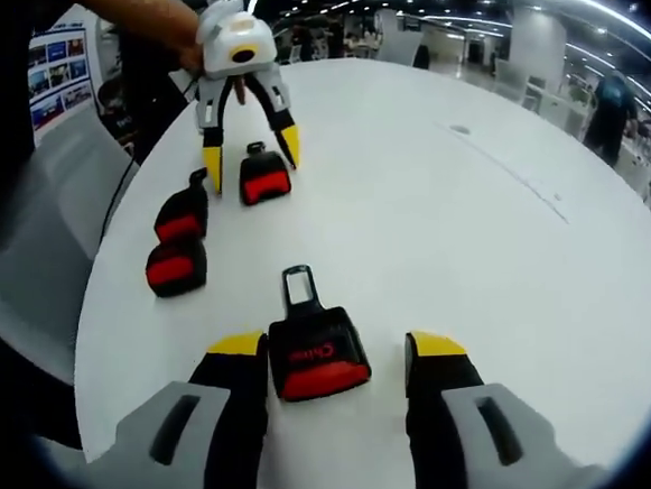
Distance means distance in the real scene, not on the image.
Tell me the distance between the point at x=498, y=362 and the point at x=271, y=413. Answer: About 15.5 cm apart.
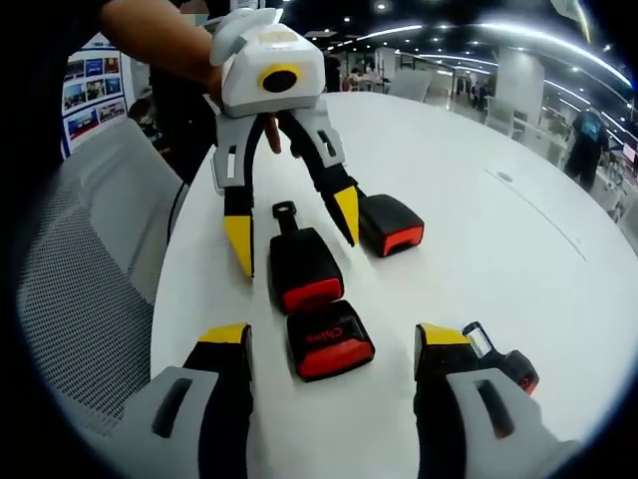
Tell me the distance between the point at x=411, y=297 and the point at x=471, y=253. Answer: About 10.6 cm apart.
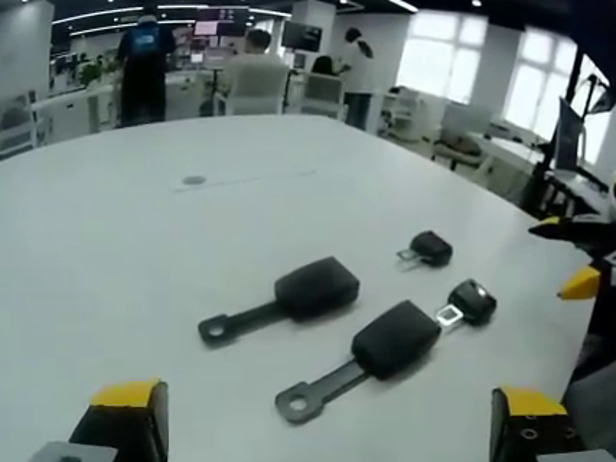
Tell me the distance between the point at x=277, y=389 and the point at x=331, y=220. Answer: About 28.1 cm apart.
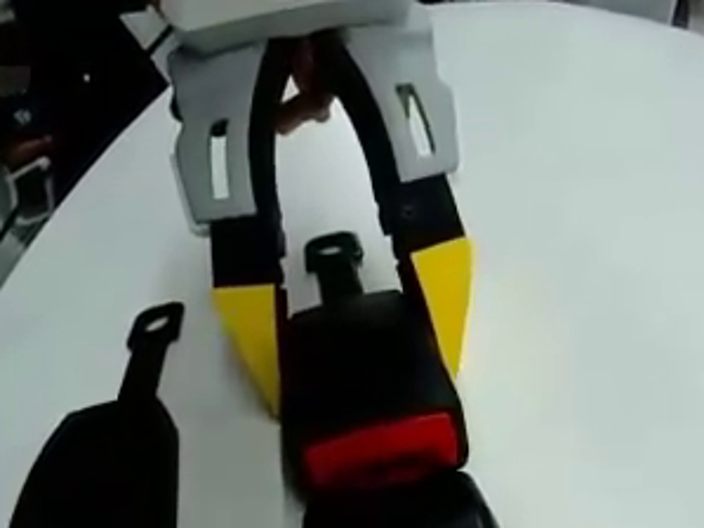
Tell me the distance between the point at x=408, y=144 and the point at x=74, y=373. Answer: About 19.5 cm apart.
